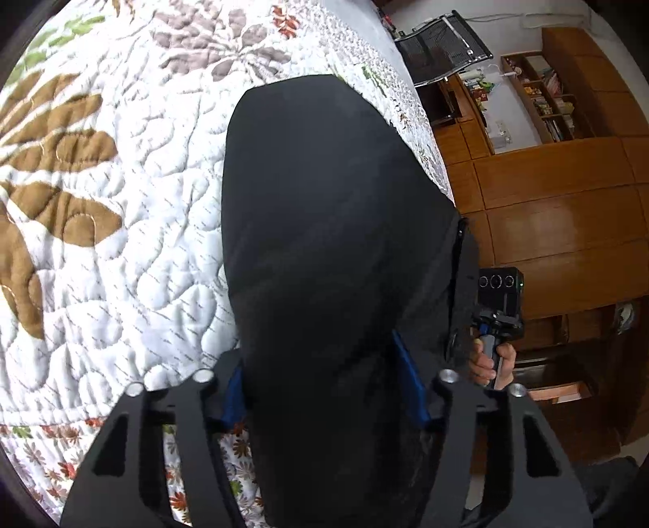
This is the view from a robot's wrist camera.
Range to point x=472, y=171? A rough figure will do. 1470 millimeters
Range to the white quilted bedspread located at x=122, y=244? A rough figure will do. 84 millimeters
Range to point x=307, y=359? A rough figure will do. 98 millimeters
Range to point x=214, y=361? A rough figure will do. 112 millimeters
Range to point x=248, y=124? A rough figure will do. 110 millimeters
